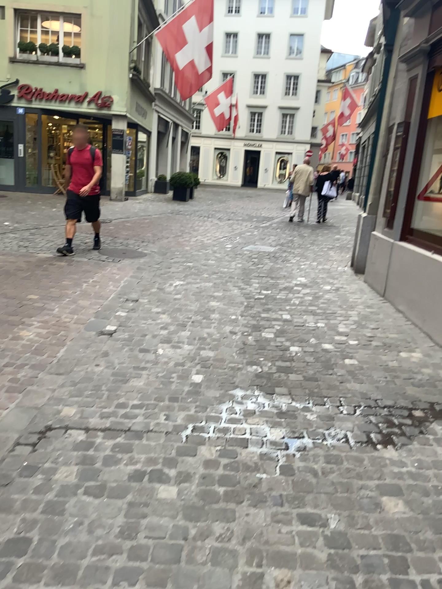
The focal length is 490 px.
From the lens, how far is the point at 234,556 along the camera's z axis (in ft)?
5.69

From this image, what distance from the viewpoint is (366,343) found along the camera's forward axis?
404cm

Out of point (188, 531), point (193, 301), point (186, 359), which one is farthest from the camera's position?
point (193, 301)

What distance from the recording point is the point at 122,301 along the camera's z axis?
4.58 metres

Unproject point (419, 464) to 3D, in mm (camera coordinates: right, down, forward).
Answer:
(931, 828, 2291)

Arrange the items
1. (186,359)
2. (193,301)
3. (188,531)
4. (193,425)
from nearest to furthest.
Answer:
(188,531) → (193,425) → (186,359) → (193,301)

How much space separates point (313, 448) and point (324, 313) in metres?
2.35

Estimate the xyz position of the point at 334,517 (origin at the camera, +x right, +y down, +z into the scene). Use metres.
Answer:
(0.45, 0.91, 1.93)

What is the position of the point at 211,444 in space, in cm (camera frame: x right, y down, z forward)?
(-4, 77, 241)

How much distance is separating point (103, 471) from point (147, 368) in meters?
1.15

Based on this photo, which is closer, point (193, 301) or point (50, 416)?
point (50, 416)

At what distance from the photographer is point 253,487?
210 centimetres

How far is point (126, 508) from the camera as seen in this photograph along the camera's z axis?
1.94 meters

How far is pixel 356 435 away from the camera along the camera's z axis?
8.44 ft

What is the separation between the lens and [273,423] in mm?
2648

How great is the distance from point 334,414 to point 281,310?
74.9 inches

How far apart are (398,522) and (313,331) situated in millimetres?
2335

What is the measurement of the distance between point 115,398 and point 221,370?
77 cm

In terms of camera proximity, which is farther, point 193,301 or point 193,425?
point 193,301

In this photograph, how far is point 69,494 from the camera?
6.57 ft

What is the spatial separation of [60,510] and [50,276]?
3.36 metres

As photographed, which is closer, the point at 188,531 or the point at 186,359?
the point at 188,531

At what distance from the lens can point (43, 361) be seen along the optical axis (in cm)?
330
